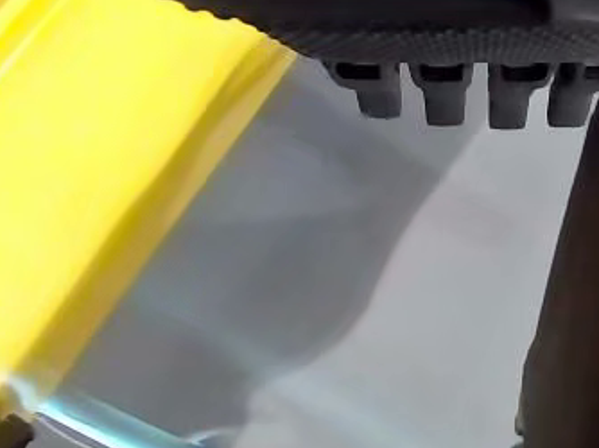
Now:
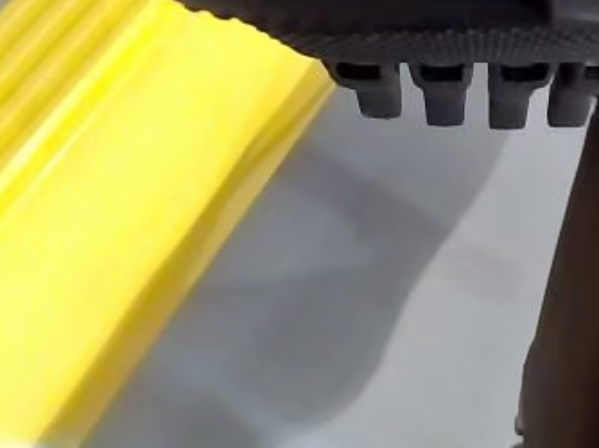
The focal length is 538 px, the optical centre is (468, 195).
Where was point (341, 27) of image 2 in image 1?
on the gripper
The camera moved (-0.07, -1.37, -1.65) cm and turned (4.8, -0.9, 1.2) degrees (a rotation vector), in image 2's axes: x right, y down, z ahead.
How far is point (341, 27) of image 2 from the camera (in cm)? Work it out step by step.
In image 1: it moves with the camera, so can't triangulate
Estimated depth ≈ 6.2 cm
